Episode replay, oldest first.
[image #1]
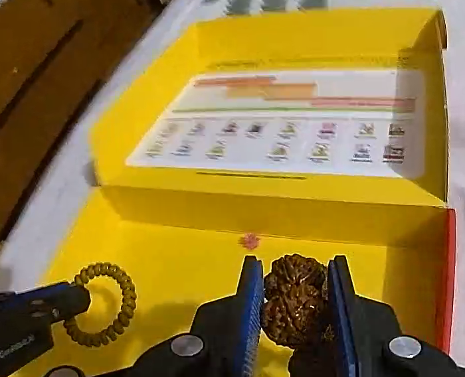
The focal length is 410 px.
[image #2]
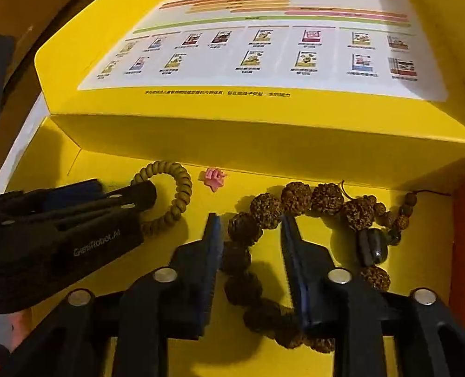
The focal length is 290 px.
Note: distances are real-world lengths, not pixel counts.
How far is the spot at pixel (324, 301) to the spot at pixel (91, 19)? 29.4 cm
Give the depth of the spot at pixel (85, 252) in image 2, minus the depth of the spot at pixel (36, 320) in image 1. -7.5 cm
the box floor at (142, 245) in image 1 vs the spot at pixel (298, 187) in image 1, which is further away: The box floor at (142, 245) in image 1
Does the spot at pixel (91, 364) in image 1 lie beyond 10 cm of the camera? Yes
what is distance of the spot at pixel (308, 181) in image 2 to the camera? 17.6 cm
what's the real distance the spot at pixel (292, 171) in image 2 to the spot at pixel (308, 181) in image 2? 1.2 cm
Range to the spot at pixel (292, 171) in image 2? 17.3 cm
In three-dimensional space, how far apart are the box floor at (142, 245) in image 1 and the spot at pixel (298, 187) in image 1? 17.6 cm
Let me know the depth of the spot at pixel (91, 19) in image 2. 22.2 cm
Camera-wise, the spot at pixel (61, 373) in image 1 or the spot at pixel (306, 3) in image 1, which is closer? The spot at pixel (61, 373) in image 1
